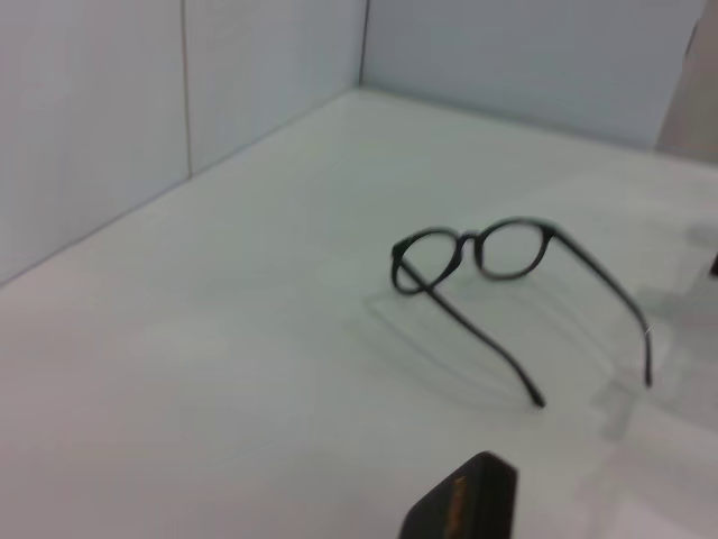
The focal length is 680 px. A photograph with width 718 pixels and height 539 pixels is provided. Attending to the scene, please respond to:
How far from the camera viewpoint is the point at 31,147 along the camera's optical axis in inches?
18.02

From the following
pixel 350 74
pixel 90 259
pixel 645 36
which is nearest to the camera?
pixel 90 259

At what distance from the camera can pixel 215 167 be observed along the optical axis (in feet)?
2.21

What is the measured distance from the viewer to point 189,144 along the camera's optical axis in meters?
0.62

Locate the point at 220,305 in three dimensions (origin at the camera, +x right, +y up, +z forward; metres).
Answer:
(-0.093, -0.023, 0.484)

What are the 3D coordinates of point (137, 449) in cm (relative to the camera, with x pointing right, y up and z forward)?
(-11.4, -9.4, 36.8)

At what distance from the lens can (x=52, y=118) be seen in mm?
466

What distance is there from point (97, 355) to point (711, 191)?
65.4cm

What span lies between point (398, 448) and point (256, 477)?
8.1 centimetres

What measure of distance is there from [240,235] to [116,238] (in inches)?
3.84

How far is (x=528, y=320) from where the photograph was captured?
50.7 cm

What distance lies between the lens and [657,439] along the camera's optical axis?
41.3cm

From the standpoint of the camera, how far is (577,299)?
0.54m

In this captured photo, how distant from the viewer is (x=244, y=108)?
695 millimetres

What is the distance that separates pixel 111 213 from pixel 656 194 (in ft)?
1.79

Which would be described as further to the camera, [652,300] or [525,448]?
[652,300]

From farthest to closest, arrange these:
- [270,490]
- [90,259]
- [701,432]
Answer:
[90,259]
[701,432]
[270,490]

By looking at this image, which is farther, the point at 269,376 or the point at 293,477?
the point at 269,376

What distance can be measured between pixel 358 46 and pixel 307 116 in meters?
0.16

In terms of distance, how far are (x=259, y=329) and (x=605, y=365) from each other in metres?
0.24

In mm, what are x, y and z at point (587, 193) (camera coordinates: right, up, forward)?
(245, 83, 717)

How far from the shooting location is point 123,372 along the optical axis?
418 millimetres

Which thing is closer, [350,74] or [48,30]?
[48,30]
